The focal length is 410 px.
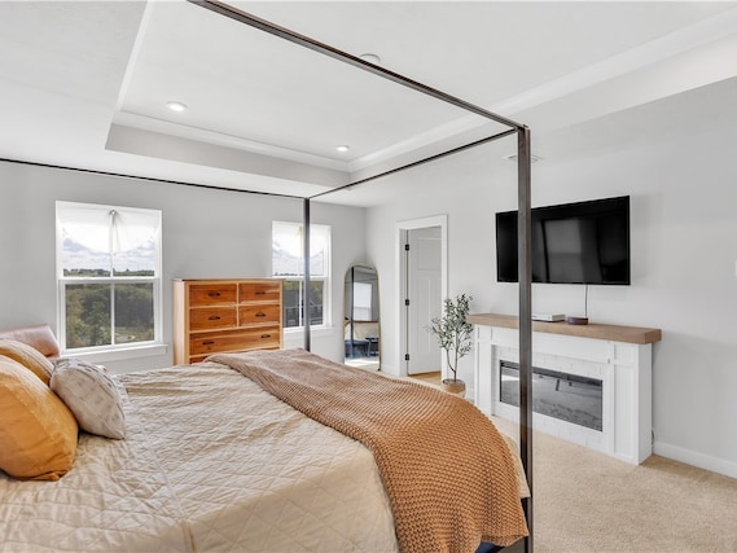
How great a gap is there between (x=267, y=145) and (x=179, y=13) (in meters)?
1.92

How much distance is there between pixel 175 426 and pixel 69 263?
10.5 feet

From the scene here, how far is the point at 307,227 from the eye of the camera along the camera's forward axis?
345 cm

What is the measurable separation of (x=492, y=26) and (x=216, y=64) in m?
1.60

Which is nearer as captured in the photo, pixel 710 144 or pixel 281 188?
pixel 710 144

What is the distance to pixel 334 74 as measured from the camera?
2.62 meters

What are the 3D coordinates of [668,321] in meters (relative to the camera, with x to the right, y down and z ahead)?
(2.23, 0.34, 2.94)

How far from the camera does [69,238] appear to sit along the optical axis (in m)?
3.97

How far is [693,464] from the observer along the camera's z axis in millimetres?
2802

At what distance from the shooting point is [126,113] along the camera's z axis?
323 cm

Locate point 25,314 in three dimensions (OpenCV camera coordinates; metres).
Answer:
(-2.97, 0.33, 3.69)

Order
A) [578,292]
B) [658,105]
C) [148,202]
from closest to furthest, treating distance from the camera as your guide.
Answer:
[658,105]
[578,292]
[148,202]

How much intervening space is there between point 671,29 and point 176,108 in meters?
3.20

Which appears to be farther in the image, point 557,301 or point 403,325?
point 403,325

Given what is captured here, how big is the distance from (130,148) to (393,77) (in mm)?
2712

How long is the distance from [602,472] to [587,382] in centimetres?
71

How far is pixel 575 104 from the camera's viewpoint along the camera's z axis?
8.45 ft

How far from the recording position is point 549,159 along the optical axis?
11.4 feet

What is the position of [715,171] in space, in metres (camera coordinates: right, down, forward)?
(2.38, -0.72, 2.70)

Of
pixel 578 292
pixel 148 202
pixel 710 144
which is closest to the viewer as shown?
pixel 710 144

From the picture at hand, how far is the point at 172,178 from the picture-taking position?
13.6ft

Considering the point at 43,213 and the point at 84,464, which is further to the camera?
the point at 43,213

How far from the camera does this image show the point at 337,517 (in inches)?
47.7
